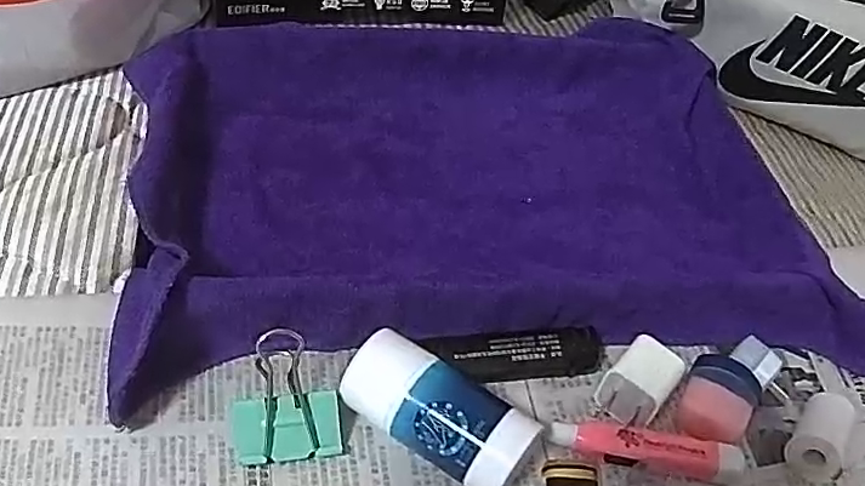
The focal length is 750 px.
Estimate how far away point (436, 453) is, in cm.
27.0
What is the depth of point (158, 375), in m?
0.29
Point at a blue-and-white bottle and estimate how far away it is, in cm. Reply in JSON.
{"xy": [440, 412], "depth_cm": 26.9}
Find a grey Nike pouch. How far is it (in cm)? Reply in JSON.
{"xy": [832, 16], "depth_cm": 38.7}
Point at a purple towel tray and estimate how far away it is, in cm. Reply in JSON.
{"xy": [444, 173], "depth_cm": 39.8}
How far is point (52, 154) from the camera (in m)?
0.41
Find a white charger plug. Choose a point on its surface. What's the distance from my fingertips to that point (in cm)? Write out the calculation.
Where the fingertips would meet: at (356, 481), depth ≈ 13.1 cm
White charger plug: at (641, 379), depth ≈ 29.0 cm
Ahead = object depth - fingertip depth = 29.0 - 13.1 = 15.9 cm
Right of the fingertips ≈ 11.7 cm
Down from the fingertips ≈ 0.3 cm
Total distance = √(ahead² + right² + down²) = √(15.9² + 11.7² + 0.3²) = 19.7 cm
